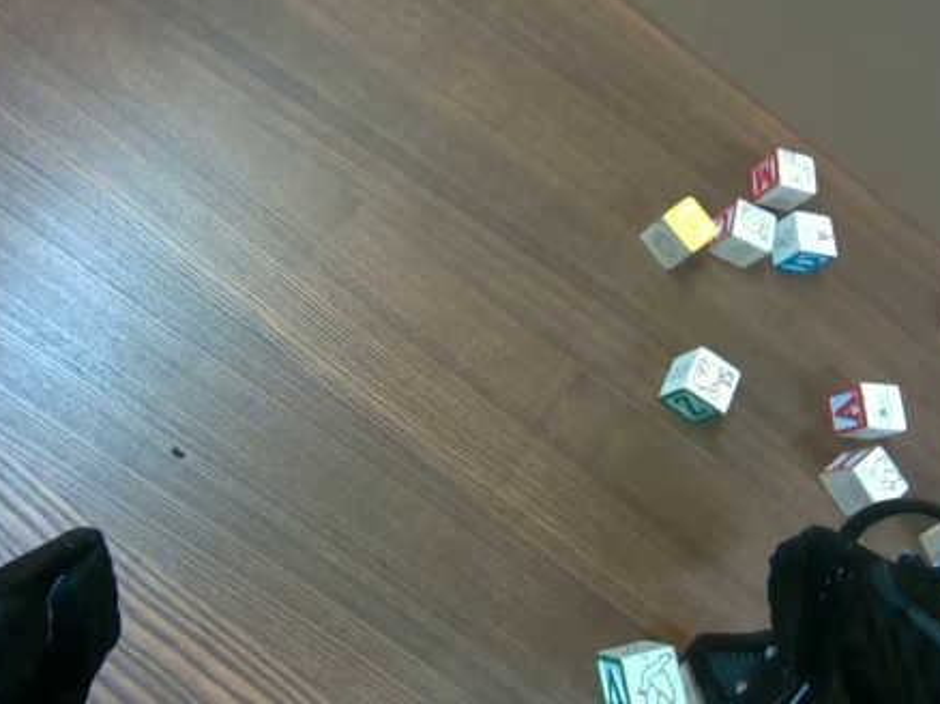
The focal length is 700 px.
Q: How far must the jaws travel forward to reach the level of the white cube at (863, 479)? Answer in centimetres. Format: JSON
A: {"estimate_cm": 25.8}
Q: left or right of the jaws: the green-faced cube at (705, 378)
Format: JSON
A: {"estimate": "right"}
Q: left or right for the white cube at (863, 479)
Format: JSON
A: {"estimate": "right"}
Q: What's the approach-axis offset to the green-faced cube at (705, 378) from the fingertips? Answer in centimetres. Format: JSON
A: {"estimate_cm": 27.8}
